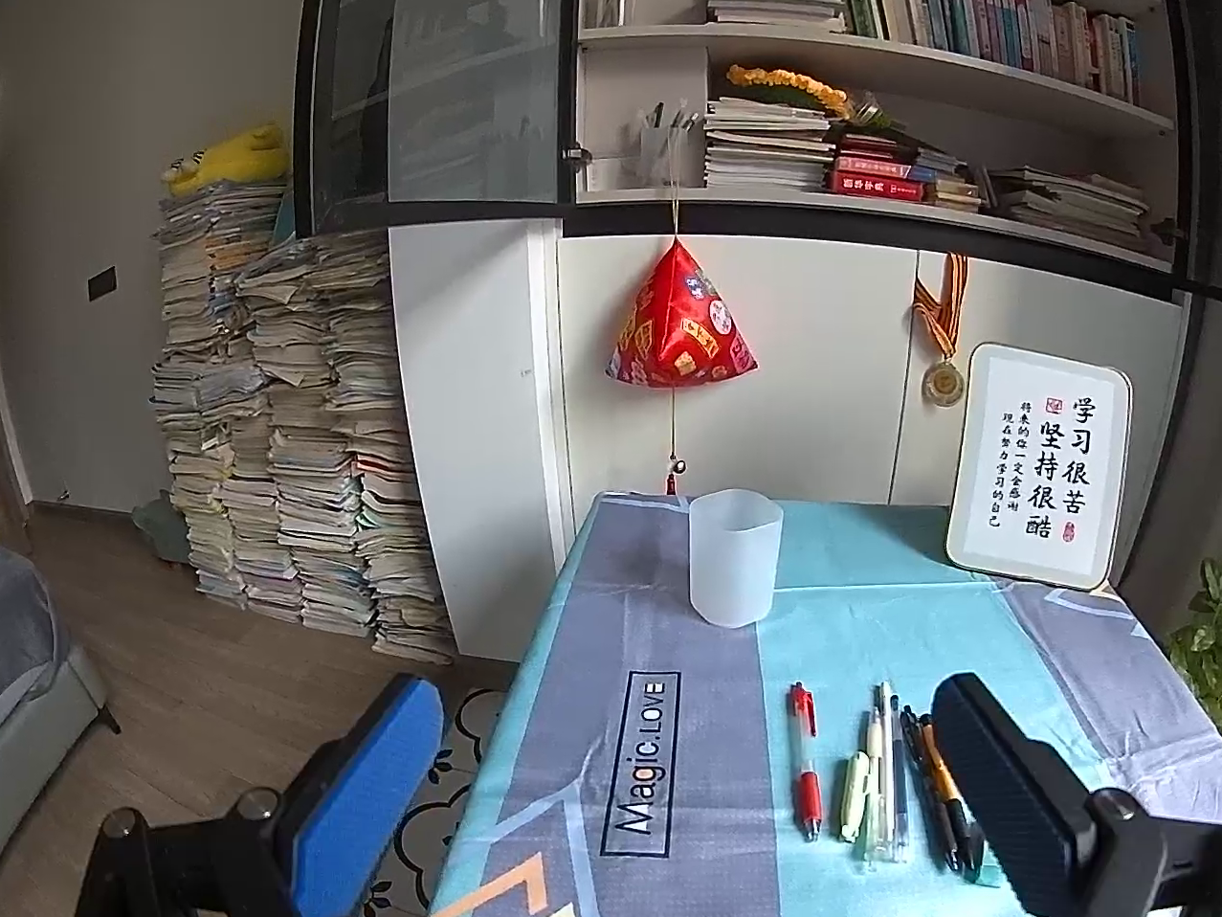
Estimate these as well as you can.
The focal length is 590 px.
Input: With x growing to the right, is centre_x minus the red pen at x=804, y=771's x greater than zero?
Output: no
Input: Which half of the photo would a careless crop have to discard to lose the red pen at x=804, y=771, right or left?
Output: right
